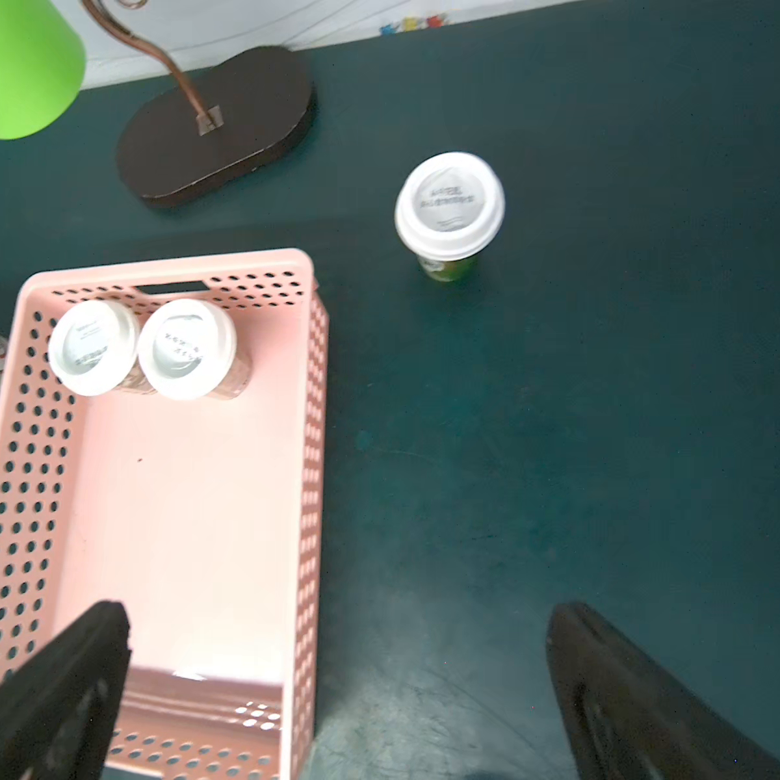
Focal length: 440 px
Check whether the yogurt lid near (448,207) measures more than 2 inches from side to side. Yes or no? Yes
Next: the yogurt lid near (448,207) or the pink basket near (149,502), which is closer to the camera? yogurt lid
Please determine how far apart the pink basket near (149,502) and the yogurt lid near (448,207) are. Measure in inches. 13.0
